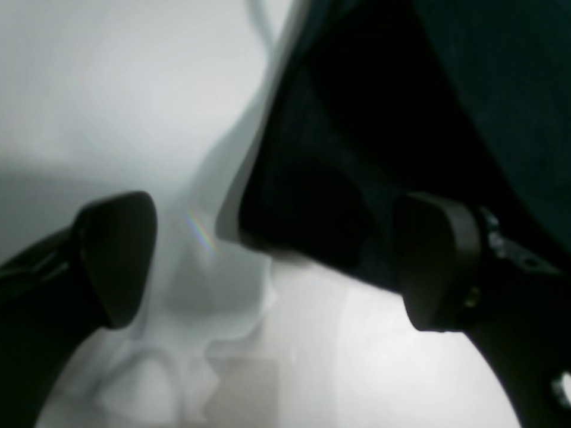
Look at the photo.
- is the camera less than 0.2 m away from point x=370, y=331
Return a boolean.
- True
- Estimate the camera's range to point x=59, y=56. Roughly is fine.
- 0.11 m
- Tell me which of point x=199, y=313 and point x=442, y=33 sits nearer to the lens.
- Point x=199, y=313
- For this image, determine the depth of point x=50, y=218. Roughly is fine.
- 0.11 m
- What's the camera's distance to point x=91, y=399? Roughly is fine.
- 0.11 m
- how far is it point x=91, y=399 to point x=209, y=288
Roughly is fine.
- 0.05 m
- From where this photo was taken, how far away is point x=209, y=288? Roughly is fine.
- 0.12 m
